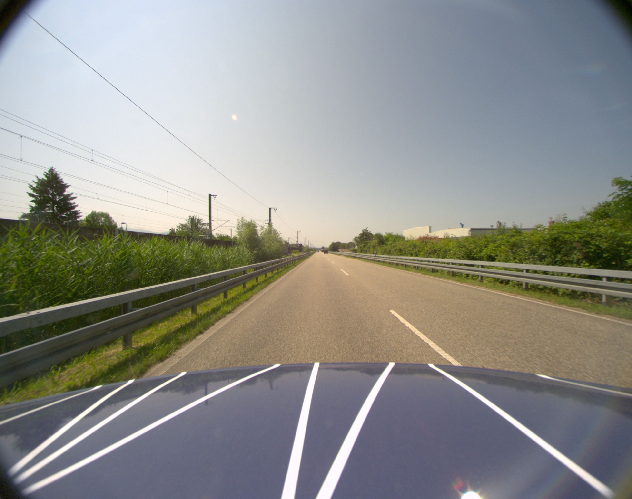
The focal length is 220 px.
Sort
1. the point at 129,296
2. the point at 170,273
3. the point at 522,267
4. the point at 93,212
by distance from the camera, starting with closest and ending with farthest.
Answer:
the point at 129,296 → the point at 170,273 → the point at 522,267 → the point at 93,212

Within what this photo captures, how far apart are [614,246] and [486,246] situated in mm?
6682

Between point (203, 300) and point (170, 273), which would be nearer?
point (203, 300)

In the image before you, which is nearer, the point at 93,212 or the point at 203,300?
the point at 203,300

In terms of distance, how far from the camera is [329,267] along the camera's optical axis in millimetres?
20842

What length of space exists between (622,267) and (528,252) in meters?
2.48

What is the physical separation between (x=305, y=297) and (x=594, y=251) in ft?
29.1

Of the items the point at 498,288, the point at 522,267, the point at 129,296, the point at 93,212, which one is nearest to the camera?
the point at 129,296

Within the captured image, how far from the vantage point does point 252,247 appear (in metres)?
19.9

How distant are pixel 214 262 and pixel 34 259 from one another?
621 cm

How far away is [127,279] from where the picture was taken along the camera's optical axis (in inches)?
221

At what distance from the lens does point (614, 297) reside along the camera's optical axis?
4857 millimetres

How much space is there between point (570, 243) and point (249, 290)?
11716 mm

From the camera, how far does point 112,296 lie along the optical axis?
17.3 ft

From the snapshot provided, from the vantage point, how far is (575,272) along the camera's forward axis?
6.95m

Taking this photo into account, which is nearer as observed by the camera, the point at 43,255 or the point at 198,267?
the point at 43,255

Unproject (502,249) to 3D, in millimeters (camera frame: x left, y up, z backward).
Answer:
(-9858, 150, -11815)

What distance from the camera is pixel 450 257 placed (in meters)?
13.7

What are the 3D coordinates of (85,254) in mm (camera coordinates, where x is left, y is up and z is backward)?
(5072, -50, -4855)

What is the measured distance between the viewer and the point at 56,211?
53.5 metres

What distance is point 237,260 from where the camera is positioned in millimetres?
12791

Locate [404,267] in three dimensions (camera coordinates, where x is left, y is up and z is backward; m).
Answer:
(-6.82, -1.22, -17.24)

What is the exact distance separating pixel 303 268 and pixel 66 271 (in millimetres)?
16245
